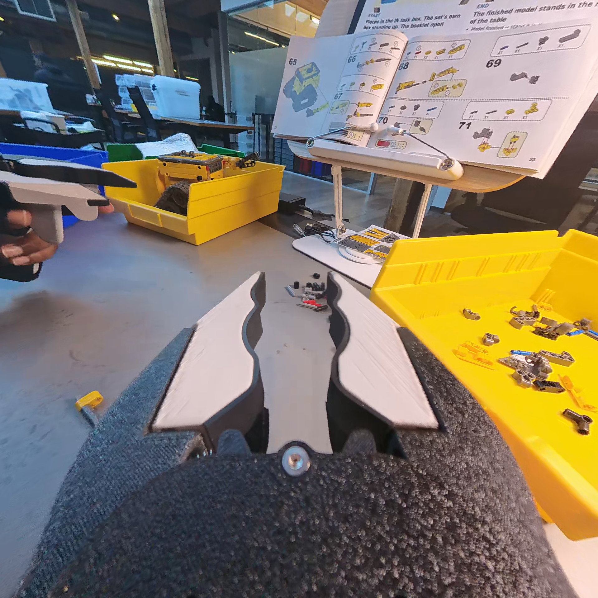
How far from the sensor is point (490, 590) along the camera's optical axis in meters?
0.04

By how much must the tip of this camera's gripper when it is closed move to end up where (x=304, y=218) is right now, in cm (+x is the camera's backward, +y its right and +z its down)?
(-45.2, 1.2, -18.0)

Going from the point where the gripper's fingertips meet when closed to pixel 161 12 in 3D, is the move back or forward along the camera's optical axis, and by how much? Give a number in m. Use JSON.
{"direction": "forward", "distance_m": 3.822}

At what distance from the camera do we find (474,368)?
0.25 m

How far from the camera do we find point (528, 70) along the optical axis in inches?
9.59

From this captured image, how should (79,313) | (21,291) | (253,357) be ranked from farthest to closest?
(21,291) > (79,313) > (253,357)

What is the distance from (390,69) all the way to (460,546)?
427 millimetres

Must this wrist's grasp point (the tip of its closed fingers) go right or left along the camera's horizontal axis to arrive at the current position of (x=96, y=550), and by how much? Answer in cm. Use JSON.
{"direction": "left", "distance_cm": 3.3}

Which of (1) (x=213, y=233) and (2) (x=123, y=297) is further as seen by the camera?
(1) (x=213, y=233)

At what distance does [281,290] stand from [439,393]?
0.934 feet

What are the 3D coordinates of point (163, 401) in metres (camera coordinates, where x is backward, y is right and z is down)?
(-0.067, -0.036, 0.028)

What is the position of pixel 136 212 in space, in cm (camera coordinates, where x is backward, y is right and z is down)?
(-43.6, -28.3, -15.0)

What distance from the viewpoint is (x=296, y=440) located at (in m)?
0.18

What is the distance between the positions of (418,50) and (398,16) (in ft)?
0.21

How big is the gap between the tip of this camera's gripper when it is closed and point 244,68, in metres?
6.62

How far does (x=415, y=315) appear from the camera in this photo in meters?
0.30

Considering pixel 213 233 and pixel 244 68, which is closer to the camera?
pixel 213 233

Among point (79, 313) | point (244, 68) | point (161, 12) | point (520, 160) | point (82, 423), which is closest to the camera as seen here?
point (82, 423)

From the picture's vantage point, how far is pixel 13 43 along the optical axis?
4314 mm

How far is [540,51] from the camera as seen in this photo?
0.784 ft

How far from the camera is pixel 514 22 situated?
252 millimetres

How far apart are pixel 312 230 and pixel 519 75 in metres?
0.34

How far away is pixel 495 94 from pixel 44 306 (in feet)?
1.75

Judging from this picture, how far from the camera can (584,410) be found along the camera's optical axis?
0.22 m

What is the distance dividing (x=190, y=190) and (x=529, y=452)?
44.6 cm

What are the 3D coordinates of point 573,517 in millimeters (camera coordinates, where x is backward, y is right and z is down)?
(-124, 135, 108)
